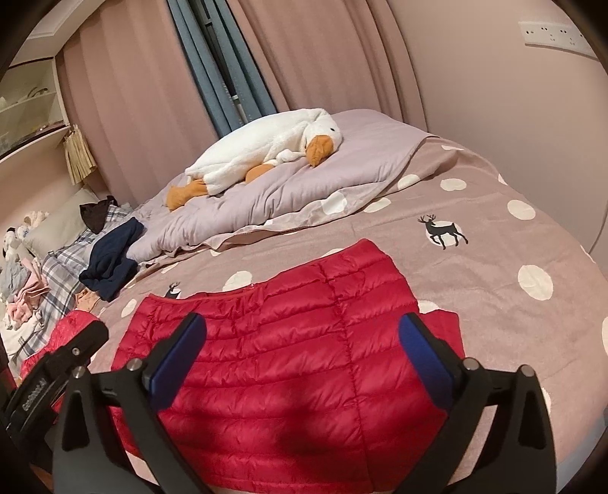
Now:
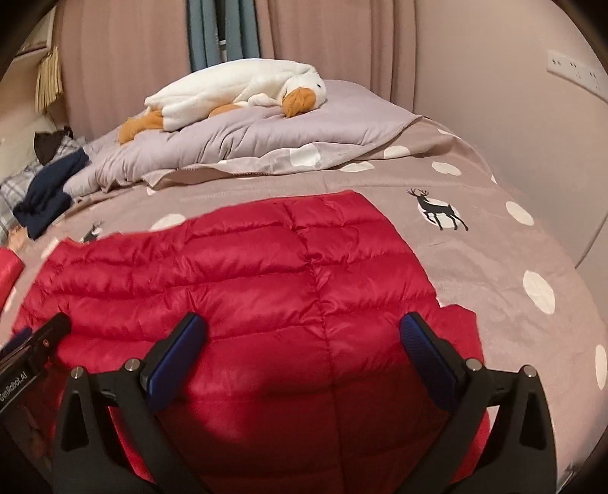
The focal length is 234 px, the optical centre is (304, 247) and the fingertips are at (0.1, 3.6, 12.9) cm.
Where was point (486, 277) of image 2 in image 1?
[482, 281]
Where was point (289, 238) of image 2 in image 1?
[324, 288]
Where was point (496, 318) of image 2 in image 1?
[488, 313]
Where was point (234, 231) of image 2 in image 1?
[291, 289]
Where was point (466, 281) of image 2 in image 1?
[462, 288]
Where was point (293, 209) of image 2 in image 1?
[325, 268]
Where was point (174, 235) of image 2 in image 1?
[255, 296]
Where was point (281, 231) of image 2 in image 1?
[319, 284]
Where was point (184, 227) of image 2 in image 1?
[260, 290]
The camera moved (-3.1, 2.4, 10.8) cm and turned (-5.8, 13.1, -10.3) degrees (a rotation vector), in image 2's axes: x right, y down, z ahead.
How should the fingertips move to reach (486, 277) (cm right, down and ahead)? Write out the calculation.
Match in image 1: (482, 281)
Lens distortion: significant, but it mostly cancels in the depth
Without the rotation = (482, 281) rotated by (5.8, -13.1, 10.3) degrees = (402, 277)
Parallax in x = 402 − 486 = -84 px
Pixels from centre = 402 − 304 = 98 px
Depth = (focal length × move right − pixels from centre × move ahead) ÷ parallax = (234 × (-3.1) − 98 × 10.8) ÷ (-84) = (-725.4 − 1058.4) ÷ (-84) = -1783.8 ÷ (-84) = 21.2 cm
Right of the camera ≈ 21.6 cm
Down from the camera ≈ 3.5 cm
Offset = (right, down, depth) − fingertips = (21.6, 3.5, 21.2) − (0.1, 3.6, 12.9) = (21.5, -0.1, 8.3) cm
If I closed now, would that point be between the fingertips? no
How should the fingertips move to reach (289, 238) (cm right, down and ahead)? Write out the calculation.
Match in image 1: (324, 288)
Lens distortion: too large to triangulate
Estimated depth ≈ 13.8 cm
Right of the camera = (x − centre x) × depth ÷ focal length = (289 − 304) × 13.8 ÷ 234 = -0.9 cm
Down from the camera = (y − centre y) × depth ÷ focal length = (238 − 247) × 13.8 ÷ 234 = -0.5 cm
Offset = (right, down, depth) − fingertips = (-0.9, -0.5, 13.8) − (0.1, 3.6, 12.9) = (-1.0, -4.1, 0.9) cm
If I closed now, would that point be between the fingertips? no
